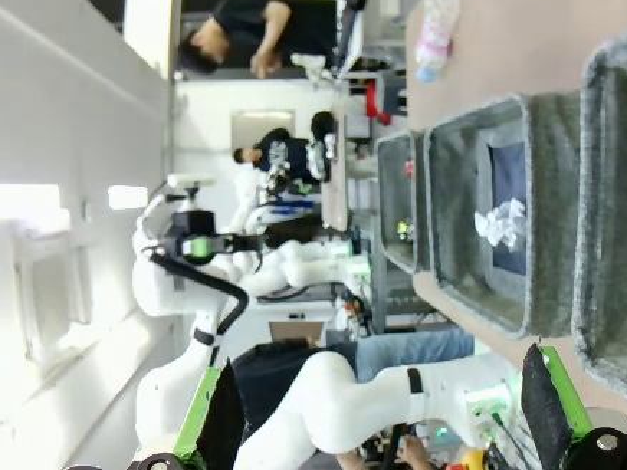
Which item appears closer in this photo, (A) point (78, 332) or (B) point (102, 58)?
(A) point (78, 332)

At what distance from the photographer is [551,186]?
40.4cm

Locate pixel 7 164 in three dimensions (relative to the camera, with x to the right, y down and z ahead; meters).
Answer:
(-1.687, -0.377, 2.540)

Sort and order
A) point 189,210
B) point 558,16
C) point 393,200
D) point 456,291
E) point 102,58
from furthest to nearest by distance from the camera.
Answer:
point 102,58 → point 393,200 → point 189,210 → point 456,291 → point 558,16

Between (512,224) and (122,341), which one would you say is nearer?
(512,224)

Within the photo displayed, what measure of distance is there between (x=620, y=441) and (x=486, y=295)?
0.569m

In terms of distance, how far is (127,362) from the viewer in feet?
13.187

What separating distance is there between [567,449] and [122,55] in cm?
488.6

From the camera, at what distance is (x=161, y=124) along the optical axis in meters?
5.551

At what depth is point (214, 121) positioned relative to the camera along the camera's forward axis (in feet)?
18.609

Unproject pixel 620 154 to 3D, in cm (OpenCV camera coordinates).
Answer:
(21.4, -5.7, 32.2)

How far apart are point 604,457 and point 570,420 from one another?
14mm

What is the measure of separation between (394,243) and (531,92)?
53.8 cm

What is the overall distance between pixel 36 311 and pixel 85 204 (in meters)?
1.084

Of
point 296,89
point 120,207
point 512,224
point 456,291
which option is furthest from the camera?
point 296,89

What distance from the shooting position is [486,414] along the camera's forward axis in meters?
0.920

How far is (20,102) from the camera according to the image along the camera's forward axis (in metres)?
2.662

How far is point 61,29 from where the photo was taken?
120.63 inches

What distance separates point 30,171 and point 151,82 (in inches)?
108.87

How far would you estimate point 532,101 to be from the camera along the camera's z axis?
1.319 ft

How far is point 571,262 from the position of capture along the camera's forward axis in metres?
0.413

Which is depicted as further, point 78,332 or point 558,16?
point 78,332

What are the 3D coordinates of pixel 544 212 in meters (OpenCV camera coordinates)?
(0.189, -0.019, 0.404)
